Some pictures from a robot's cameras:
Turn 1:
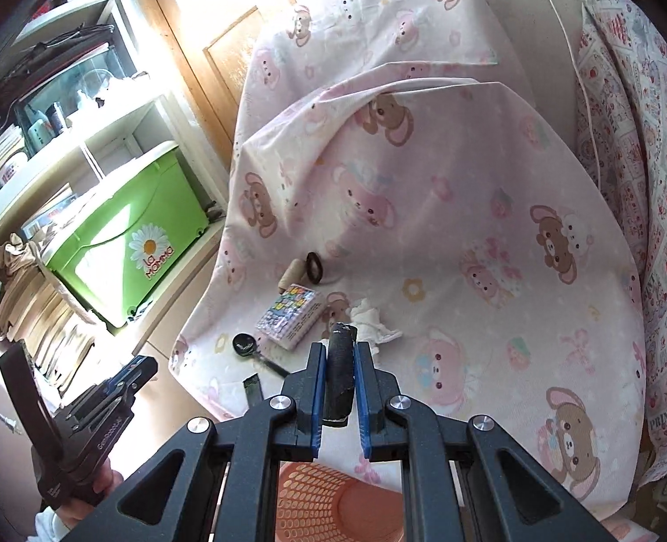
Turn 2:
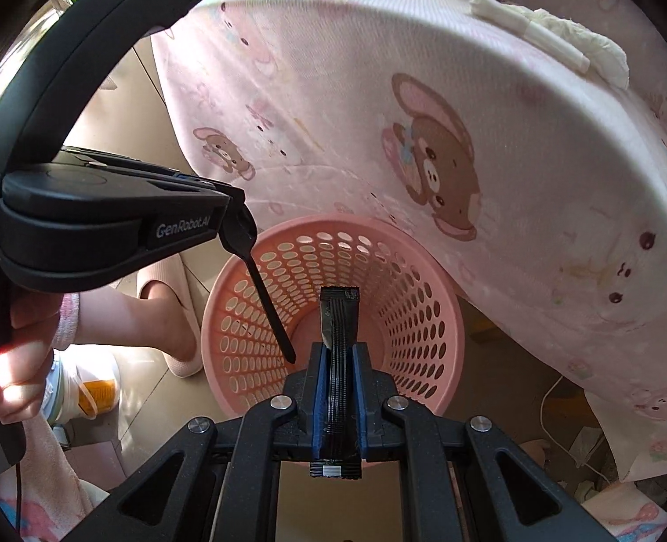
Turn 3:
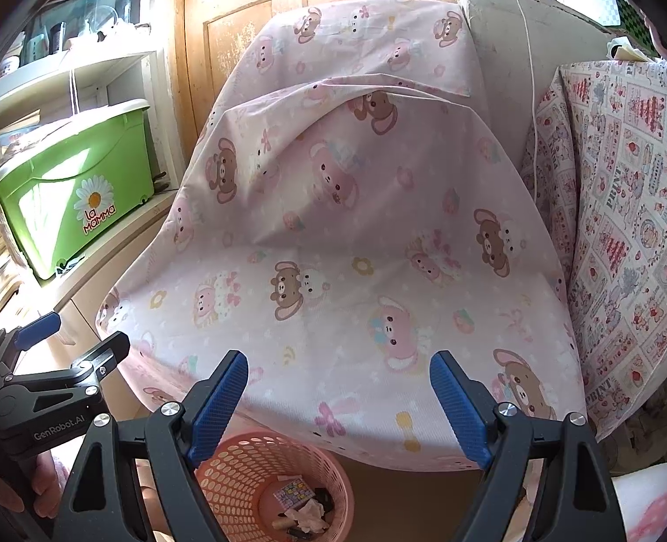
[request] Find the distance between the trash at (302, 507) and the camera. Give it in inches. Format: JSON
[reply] {"estimate_in": 15.0}
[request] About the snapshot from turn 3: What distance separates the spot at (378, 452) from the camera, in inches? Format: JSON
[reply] {"estimate_in": 6.4}
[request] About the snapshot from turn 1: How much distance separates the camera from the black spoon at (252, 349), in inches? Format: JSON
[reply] {"estimate_in": 12.2}
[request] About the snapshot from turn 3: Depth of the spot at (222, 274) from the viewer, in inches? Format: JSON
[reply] {"estimate_in": 13.0}
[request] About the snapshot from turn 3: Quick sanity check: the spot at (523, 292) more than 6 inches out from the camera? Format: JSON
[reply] {"estimate": true}
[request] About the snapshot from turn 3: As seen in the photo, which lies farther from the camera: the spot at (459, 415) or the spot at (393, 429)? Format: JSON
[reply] {"estimate": "spot at (393, 429)"}
